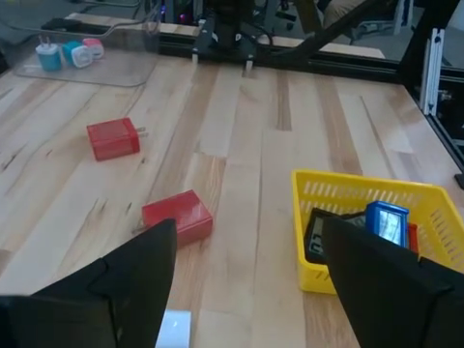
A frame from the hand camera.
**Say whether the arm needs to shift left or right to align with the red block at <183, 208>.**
left

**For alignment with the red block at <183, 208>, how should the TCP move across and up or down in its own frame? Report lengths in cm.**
left by 5.2, then down by 7.8

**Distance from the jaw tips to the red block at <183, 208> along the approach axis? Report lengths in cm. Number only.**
18.2

